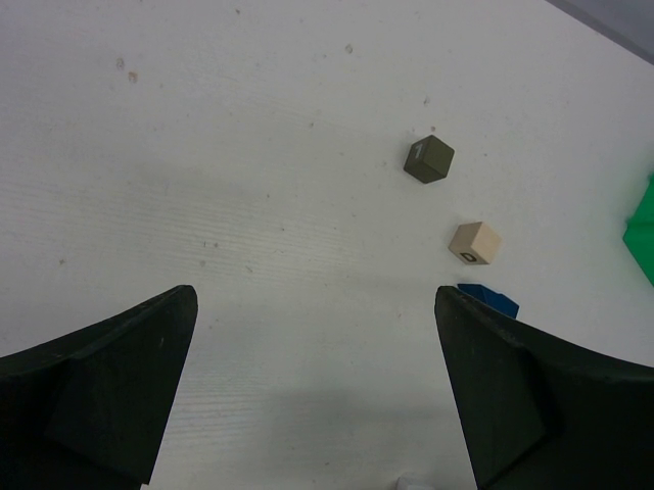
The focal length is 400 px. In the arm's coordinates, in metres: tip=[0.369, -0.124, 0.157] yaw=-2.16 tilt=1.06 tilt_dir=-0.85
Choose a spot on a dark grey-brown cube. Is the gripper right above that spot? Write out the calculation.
Dark grey-brown cube: pixel (430, 157)
Spot straight below the gripper: (228, 312)
Gap right in the picture ≈ 0.162 m
Gap up in the picture ≈ 0.135 m
Picture right, in the arm's axes = (cos(yaw), sin(yaw)) = (cos(-2.16), sin(-2.16)) = (-0.556, -0.831)
Picture up, in the arm's axes = (-sin(yaw), cos(yaw)) = (0.831, -0.556)
Move = gap right · picture right + gap up · picture up = 0.162 · (-0.556, -0.831) + 0.135 · (0.831, -0.556) = (0.022, -0.210) m
New position = tip + move = (0.369, -0.124) + (0.022, -0.210) = (0.391, -0.334) m
Distance to move = √(0.022² + (-0.210)²) = 0.211 m
Lined up (within 0.02 m)? 0.211 ≥ 0.02, so no
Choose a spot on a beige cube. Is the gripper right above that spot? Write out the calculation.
Beige cube: pixel (475, 242)
Spot straight below the gripper: (228, 312)
Gap right in the picture ≈ 0.215 m
Gap up in the picture ≈ 0.065 m
Picture right, in the arm's axes = (cos(yaw), sin(yaw)) = (cos(-2.16), sin(-2.16)) = (-0.556, -0.831)
Picture up, in the arm's axes = (-sin(yaw), cos(yaw)) = (0.831, -0.556)
Move = gap right · picture right + gap up · picture up = 0.215 · (-0.556, -0.831) + 0.065 · (0.831, -0.556) = (-0.066, -0.215) m
New position = tip + move = (0.369, -0.124) + (-0.066, -0.215) = (0.303, -0.339) m
Distance to move = √((-0.066)² + (-0.215)²) = 0.225 m
Lined up (within 0.02 m)? 0.225 ≥ 0.02, so no
